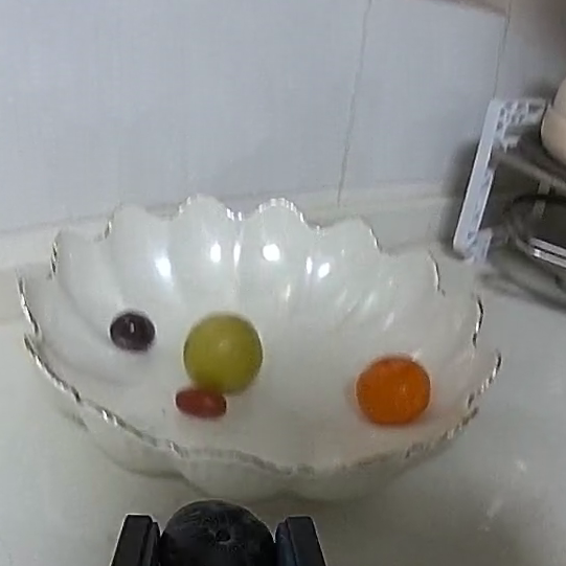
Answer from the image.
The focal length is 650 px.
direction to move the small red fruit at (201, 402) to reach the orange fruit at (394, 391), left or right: right
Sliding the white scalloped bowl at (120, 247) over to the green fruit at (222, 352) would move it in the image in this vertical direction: down.
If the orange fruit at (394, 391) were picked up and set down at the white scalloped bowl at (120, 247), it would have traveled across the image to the left.
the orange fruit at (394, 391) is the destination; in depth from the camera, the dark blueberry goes farther
